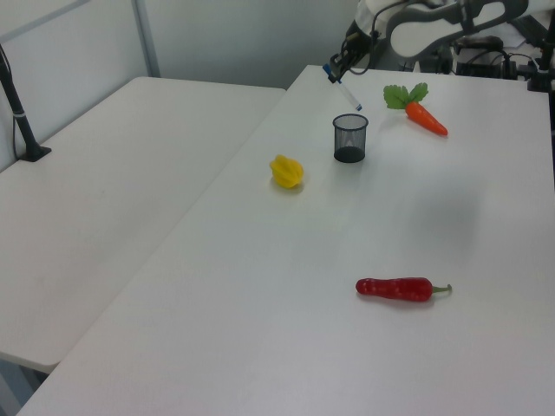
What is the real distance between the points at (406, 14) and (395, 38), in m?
0.047
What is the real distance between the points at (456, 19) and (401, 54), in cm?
12.1
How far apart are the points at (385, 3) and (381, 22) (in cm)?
4.2
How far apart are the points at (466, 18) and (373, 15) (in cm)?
22.1
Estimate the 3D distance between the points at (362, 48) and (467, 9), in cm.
28.3
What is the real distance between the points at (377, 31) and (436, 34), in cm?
17.7
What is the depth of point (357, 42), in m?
1.170
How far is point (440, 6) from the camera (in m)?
1.025
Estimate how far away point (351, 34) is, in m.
1.173
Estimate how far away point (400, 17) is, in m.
1.002
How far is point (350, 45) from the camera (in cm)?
118.4
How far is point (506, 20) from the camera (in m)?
0.920
